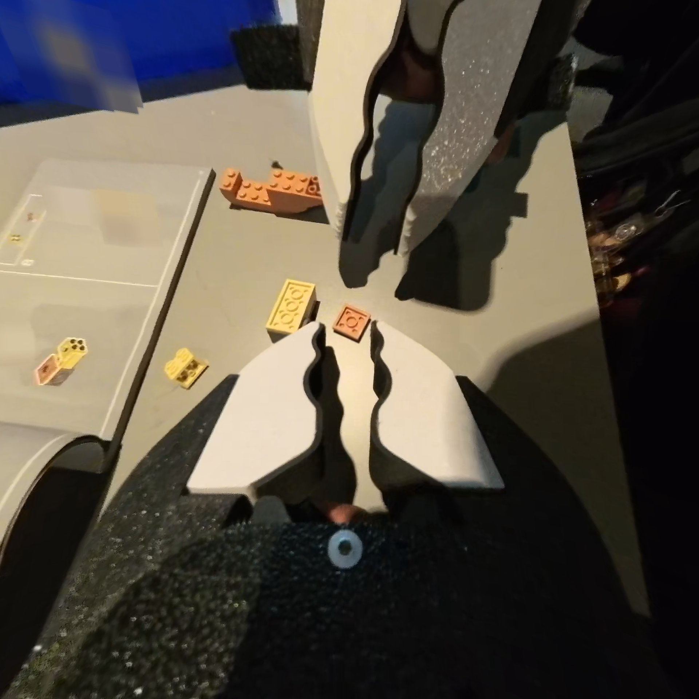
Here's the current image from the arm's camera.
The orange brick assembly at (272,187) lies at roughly 0.17m from the camera.
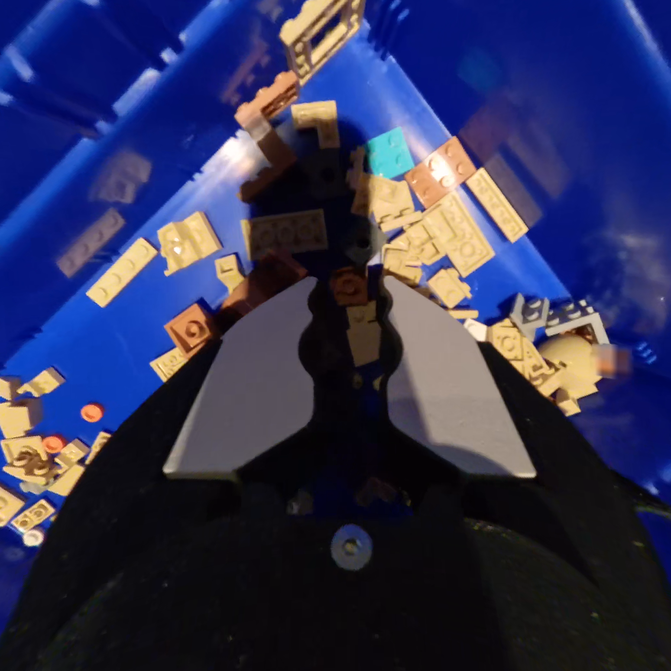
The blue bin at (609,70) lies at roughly 0.07m from the camera.
